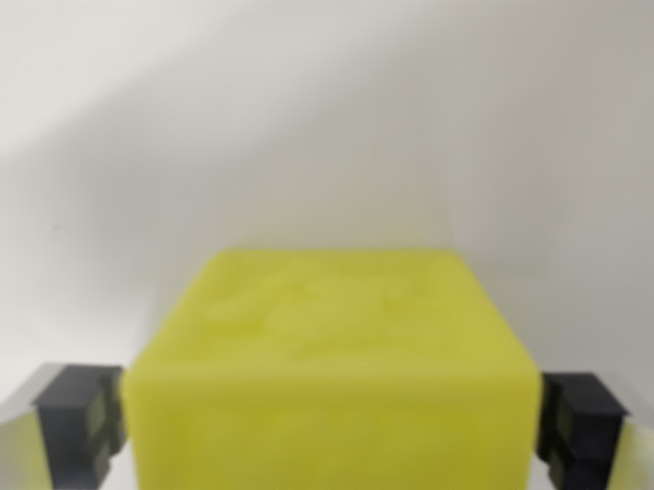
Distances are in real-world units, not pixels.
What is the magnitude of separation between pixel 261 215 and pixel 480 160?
0.154 ft

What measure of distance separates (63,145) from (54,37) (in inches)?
0.81

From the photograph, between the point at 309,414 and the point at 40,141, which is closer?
the point at 309,414

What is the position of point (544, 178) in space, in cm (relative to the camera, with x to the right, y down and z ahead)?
(4.3, -1.4, 10.7)

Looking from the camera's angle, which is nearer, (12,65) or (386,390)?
(386,390)

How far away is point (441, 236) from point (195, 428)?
6.3cm

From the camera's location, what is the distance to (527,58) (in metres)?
0.10

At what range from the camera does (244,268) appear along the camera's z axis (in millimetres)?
103

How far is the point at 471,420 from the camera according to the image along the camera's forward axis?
75mm

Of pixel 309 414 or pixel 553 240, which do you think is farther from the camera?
pixel 553 240

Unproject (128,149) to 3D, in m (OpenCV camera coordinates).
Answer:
(-0.042, -0.020, 0.106)

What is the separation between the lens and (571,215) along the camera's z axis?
110 millimetres

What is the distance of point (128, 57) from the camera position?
10.1cm

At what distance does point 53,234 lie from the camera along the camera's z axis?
0.367 feet

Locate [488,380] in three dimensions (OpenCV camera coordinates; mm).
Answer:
(22, 19, 74)

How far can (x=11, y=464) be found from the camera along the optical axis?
85 millimetres

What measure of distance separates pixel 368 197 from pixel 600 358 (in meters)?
0.07

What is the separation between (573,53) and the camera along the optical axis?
100 mm

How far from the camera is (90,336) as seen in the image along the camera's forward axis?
0.390ft

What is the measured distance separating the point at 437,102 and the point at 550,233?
0.04m
